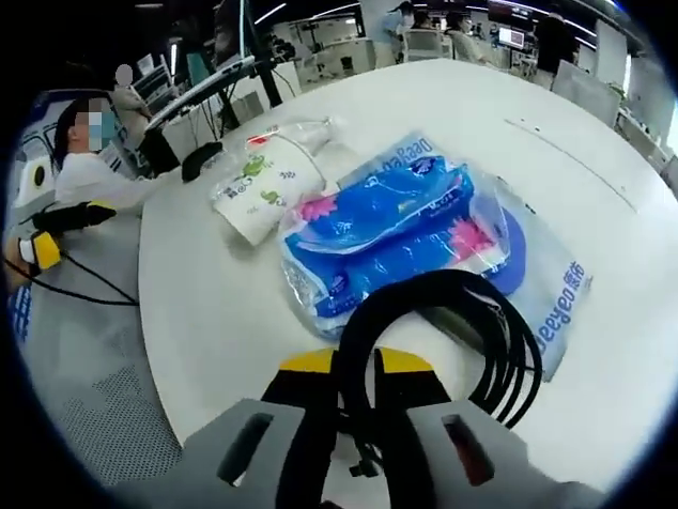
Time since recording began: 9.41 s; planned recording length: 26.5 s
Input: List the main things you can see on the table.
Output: The table holds a coiled black cable, a clear plastic package with blue packs inside, a pale bag with blue lettering, and a white paper cup or cups with a green print in clear wrapping.
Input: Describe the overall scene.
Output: A gripper with yellow and black tips reaches over a white table in a busy, open office-like room. Several packaged items lie on the table, and a person in a face mask and a light top is at the left. More people and desks can be seen in the background.
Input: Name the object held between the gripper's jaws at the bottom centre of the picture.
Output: It is a coiled black cable.
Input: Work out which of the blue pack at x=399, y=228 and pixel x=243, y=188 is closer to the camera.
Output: The blue pack at x=399, y=228
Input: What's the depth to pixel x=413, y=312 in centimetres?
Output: 13.3 centimetres
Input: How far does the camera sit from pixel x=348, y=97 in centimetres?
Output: 37.7 centimetres
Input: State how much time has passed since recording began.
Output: 9.41 s have passed since recording began.
